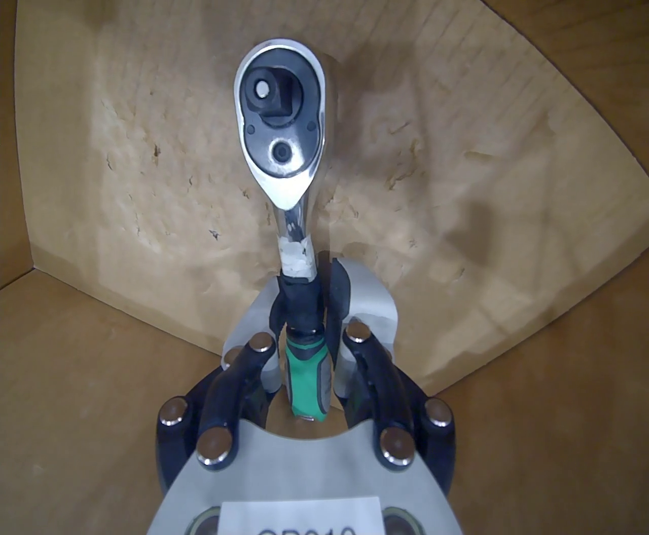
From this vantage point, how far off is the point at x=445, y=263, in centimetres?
12.1 centimeters from the camera.
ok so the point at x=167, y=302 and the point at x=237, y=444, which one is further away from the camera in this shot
It would be the point at x=167, y=302.
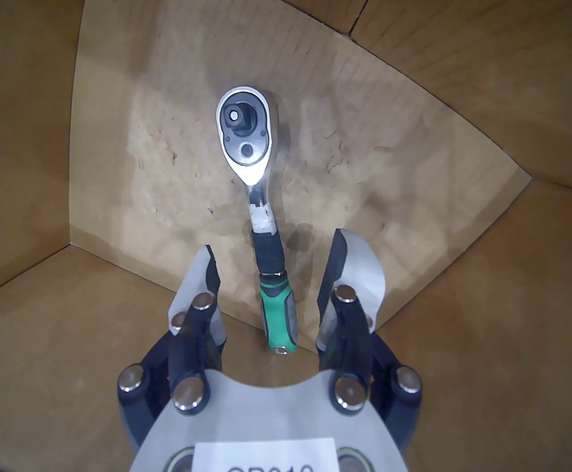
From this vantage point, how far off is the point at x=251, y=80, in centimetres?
12.2 centimeters from the camera.
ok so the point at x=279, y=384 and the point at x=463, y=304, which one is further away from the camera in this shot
It would be the point at x=279, y=384.
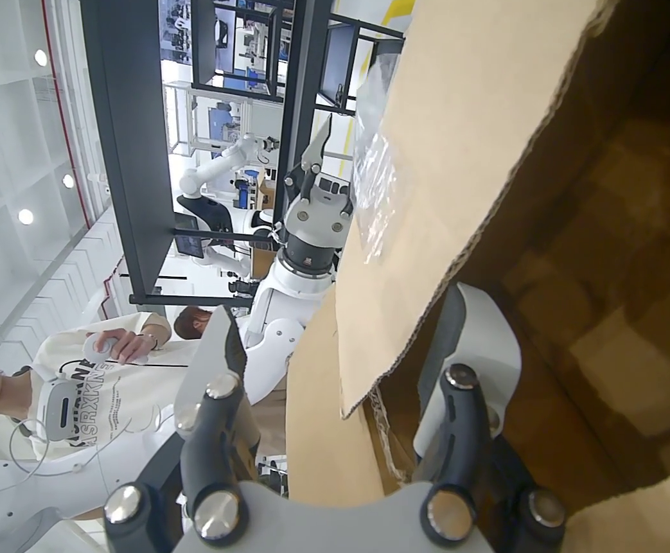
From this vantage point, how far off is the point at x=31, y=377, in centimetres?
79.3 centimeters from the camera.
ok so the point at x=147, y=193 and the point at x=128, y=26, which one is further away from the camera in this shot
It would be the point at x=147, y=193.
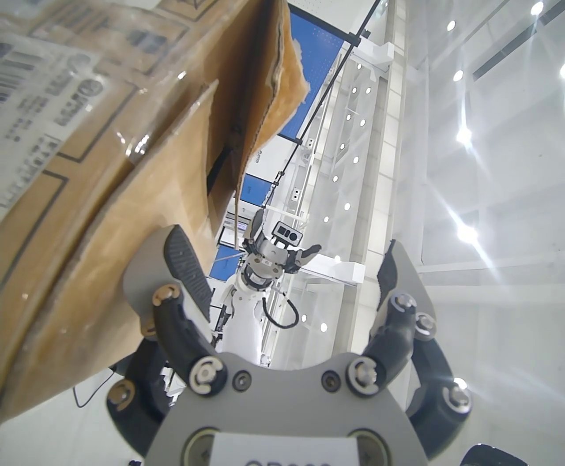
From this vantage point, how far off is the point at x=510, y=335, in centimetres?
310.0 centimeters from the camera.
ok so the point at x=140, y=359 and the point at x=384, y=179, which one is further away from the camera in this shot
It would be the point at x=384, y=179.
